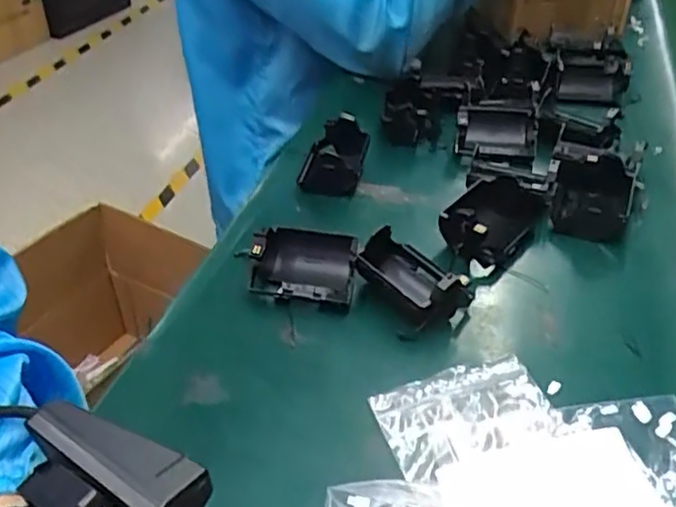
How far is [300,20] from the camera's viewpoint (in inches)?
31.37

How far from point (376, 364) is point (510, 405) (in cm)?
8.3

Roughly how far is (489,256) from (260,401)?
0.673ft

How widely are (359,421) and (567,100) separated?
46.0cm

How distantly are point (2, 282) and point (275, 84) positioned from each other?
59.3 cm

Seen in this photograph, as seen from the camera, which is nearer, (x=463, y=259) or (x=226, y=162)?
(x=463, y=259)

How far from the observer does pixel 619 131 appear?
604 millimetres

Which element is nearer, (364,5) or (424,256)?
(424,256)

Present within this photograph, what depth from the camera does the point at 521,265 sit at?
49.3 centimetres

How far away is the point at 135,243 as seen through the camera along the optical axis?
127.2 cm

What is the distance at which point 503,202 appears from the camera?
1.702ft

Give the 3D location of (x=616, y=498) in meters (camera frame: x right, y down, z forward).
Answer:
(0.142, 0.124, 0.337)

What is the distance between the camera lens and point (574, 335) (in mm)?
434

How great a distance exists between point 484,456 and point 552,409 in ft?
0.19

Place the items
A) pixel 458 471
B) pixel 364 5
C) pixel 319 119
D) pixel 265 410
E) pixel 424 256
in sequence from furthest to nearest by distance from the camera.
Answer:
pixel 319 119 → pixel 364 5 → pixel 424 256 → pixel 265 410 → pixel 458 471

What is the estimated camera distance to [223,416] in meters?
0.38

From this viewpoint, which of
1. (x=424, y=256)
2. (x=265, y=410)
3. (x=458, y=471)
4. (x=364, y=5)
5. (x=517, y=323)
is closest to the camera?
(x=458, y=471)

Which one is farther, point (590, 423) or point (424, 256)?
point (424, 256)

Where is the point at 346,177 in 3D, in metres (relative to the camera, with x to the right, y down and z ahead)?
(0.007, -0.065, 0.560)

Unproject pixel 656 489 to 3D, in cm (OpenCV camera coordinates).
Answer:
(16.4, 12.1, 34.0)

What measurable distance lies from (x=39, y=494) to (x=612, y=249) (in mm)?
421

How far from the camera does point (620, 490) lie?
34.0cm

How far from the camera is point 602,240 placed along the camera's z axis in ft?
1.65
